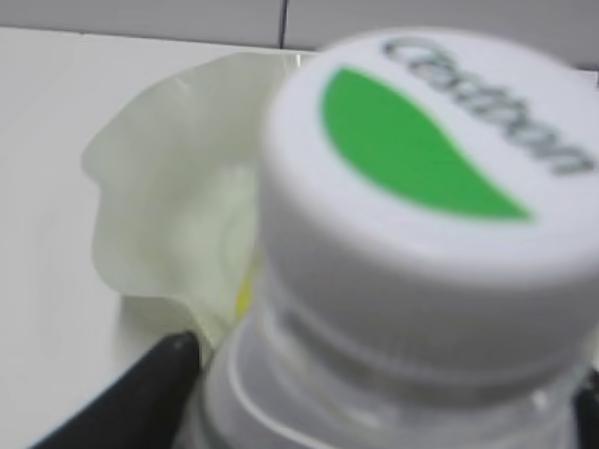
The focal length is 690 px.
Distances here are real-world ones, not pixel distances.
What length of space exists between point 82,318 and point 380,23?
0.980 ft

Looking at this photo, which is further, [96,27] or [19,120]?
[96,27]

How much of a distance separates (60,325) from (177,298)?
0.245 feet

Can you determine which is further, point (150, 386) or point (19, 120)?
point (19, 120)

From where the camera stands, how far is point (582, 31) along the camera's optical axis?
0.51 m

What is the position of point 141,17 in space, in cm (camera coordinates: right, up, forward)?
(-10.8, 14.3, 48.4)

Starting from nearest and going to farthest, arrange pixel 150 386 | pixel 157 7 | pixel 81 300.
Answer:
pixel 150 386 < pixel 81 300 < pixel 157 7

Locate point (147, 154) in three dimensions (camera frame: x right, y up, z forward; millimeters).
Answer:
(-77, 36, 360)

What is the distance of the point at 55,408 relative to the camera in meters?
0.29

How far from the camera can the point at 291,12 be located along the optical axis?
485mm

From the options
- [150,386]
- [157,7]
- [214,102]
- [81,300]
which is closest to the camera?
[150,386]

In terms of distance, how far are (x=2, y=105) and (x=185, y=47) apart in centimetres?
12.6

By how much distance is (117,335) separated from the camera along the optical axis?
31.5 cm

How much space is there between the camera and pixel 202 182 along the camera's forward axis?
387 mm

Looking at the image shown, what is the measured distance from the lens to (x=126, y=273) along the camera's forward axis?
296 millimetres

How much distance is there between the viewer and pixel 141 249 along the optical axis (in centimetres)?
32.8

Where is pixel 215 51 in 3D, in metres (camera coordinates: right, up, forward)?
(-0.058, 0.121, 0.486)

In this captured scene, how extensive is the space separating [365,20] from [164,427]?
43.4 centimetres

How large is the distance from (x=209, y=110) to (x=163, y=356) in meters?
0.29

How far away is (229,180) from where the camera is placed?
0.40 m

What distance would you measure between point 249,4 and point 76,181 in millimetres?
182

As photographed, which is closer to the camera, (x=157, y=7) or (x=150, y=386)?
(x=150, y=386)

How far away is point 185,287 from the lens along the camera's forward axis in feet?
1.06
